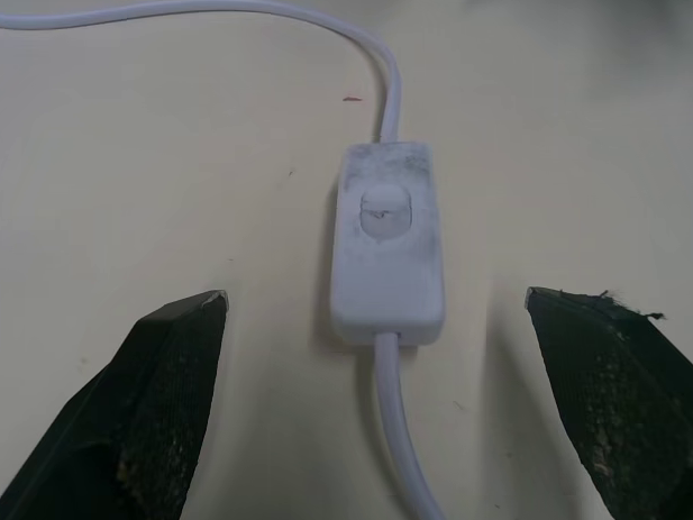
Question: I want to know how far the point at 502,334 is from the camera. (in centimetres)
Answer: 11.5

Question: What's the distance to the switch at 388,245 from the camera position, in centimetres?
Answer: 10.0

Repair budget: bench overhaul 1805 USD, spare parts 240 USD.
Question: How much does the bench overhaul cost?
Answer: The bench overhaul costs 1805 USD.

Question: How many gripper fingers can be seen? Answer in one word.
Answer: Two

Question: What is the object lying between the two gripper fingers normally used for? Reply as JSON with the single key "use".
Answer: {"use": "turning an electrical device on and off"}

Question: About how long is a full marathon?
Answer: About 42.2 kilometres

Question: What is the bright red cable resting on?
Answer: The cable is white, not bright red, and it rests on a pale, cream-coloured surface.

